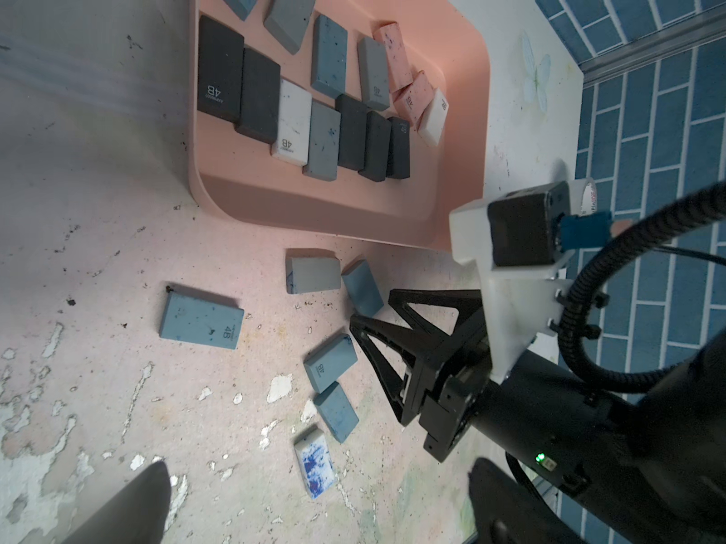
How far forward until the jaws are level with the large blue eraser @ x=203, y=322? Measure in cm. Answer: 9.1 centimetres
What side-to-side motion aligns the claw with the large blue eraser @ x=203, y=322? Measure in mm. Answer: 68 millimetres left
